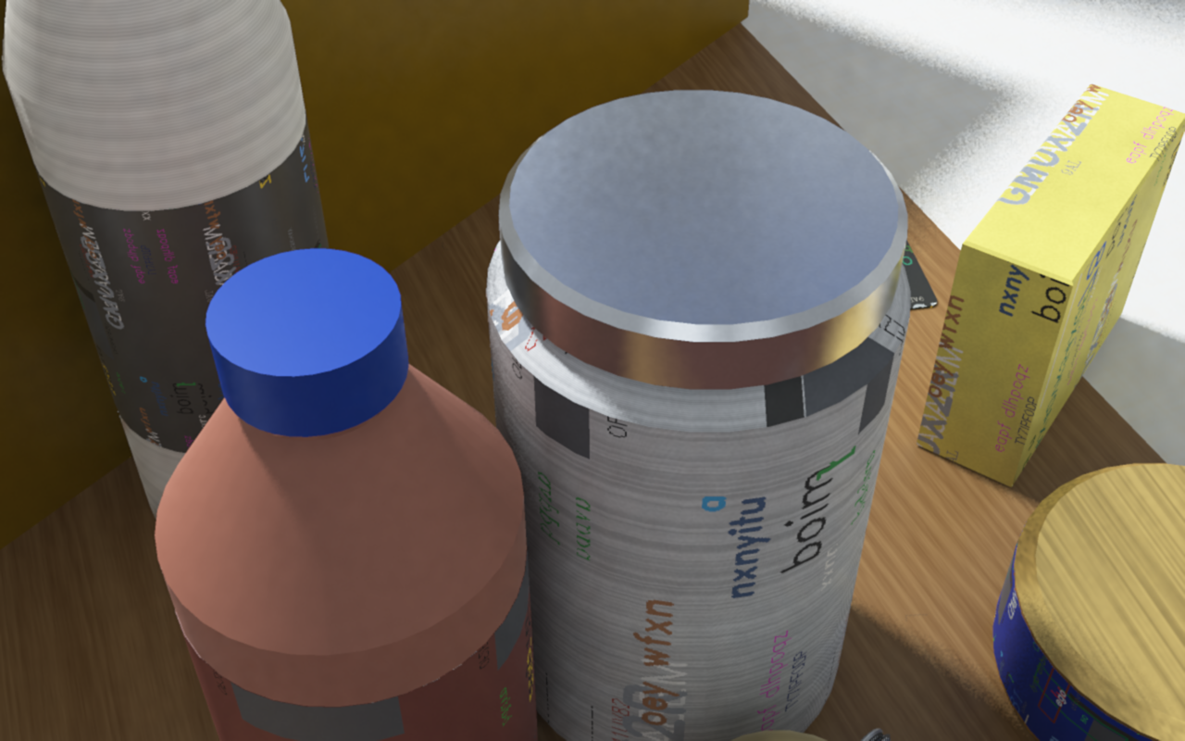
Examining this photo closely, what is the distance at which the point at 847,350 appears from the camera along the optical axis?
0.244 m

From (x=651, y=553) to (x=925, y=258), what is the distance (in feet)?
0.763

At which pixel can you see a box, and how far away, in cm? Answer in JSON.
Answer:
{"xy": [1046, 281], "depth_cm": 34.2}

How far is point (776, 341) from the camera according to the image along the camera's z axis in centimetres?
23.2

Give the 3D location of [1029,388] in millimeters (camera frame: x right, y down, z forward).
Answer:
(114, 5, 365)

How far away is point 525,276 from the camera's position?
9.59 inches

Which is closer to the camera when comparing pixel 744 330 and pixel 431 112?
pixel 744 330

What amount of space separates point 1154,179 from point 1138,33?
214 millimetres

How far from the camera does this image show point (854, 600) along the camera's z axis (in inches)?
14.26

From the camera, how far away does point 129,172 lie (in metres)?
0.287

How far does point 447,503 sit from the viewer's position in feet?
0.761

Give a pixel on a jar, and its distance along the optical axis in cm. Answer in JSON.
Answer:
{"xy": [694, 405], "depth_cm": 24.0}

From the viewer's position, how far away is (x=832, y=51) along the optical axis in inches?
22.00

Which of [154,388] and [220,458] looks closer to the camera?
[220,458]

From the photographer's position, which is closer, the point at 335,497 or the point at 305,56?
the point at 335,497

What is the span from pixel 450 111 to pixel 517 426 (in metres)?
0.205

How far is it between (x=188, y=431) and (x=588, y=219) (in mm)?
139

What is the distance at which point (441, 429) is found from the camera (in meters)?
0.235

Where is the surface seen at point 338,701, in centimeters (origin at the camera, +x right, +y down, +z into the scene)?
(-4.3, 5.6, 23.5)
